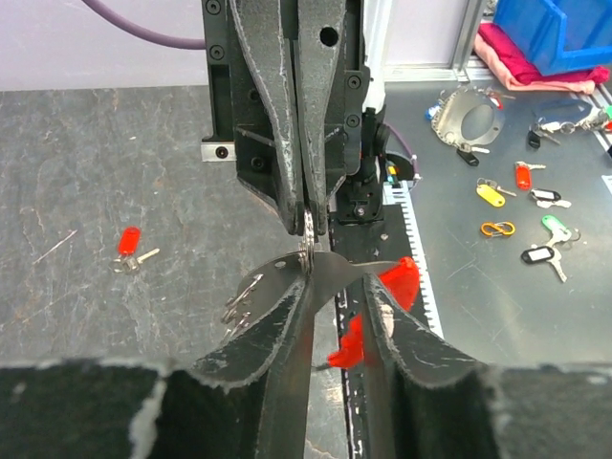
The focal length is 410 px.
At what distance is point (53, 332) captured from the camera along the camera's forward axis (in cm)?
53.5

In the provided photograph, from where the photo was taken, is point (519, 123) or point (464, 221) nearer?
point (464, 221)

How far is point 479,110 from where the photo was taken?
759 millimetres

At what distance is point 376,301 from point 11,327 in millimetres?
582

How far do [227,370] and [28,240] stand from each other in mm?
667

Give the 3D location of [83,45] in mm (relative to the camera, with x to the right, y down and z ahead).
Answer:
(-413, -344, 804)

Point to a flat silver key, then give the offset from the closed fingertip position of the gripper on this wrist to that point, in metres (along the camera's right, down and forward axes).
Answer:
(336,269), offset (0.001, -0.004, 0.007)

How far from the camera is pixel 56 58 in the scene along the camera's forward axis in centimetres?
82.4

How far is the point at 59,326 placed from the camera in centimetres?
53.9

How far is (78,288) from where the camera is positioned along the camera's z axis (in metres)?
0.570

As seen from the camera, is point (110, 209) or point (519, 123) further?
point (519, 123)

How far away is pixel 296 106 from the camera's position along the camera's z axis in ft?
0.494

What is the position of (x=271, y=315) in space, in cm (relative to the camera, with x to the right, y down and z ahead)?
(-0.9, 2.2, 10.7)

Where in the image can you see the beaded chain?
[241, 297]

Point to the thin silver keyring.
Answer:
(310, 232)

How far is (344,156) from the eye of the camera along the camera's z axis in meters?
0.203

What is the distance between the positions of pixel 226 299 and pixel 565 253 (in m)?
0.486

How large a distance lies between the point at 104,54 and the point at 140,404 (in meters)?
0.937

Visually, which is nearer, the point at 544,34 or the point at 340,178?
the point at 340,178

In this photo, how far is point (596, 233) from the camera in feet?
1.929
